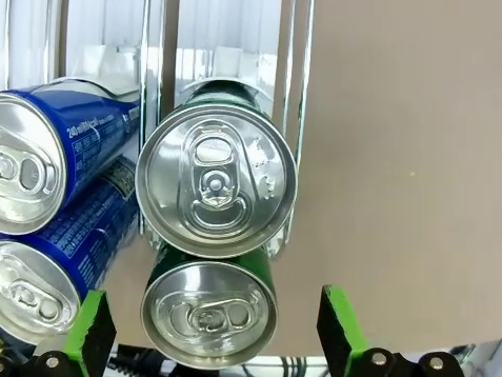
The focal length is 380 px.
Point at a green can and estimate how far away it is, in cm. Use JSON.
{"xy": [209, 313], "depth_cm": 13.3}
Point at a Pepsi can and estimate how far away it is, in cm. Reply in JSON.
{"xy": [27, 147], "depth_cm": 11.6}
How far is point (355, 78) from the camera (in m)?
0.246
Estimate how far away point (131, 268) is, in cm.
29.2
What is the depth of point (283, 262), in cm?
28.9
